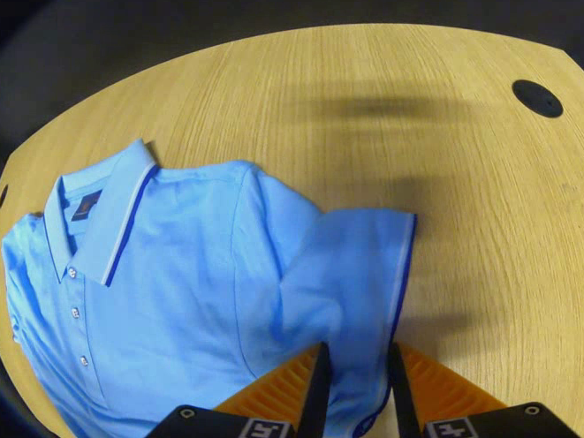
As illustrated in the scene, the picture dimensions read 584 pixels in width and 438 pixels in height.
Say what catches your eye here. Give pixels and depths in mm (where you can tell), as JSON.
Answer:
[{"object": "dark label", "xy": [86, 205]}, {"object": "shirt", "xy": [186, 283], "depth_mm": 158}]

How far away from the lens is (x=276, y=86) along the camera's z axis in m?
0.204

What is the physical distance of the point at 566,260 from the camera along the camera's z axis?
108 mm

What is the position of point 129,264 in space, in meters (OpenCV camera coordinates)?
(-0.114, 0.033, 0.170)

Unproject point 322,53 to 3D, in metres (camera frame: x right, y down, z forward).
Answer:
(0.017, -0.169, 0.214)

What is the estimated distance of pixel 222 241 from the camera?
0.162 metres

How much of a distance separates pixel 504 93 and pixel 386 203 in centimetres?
16.4

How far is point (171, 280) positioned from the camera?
0.160 metres

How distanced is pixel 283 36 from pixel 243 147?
0.169m

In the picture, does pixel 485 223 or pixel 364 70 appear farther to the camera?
pixel 364 70

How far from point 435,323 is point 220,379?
0.400 ft

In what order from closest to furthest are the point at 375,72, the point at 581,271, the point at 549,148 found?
the point at 581,271 → the point at 549,148 → the point at 375,72

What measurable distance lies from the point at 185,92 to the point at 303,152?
0.495 feet

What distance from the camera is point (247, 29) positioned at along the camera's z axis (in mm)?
243

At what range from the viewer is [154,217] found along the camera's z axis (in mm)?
178

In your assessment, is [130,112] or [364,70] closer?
[364,70]

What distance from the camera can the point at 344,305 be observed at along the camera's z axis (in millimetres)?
133

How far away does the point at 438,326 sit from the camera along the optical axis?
0.118 metres
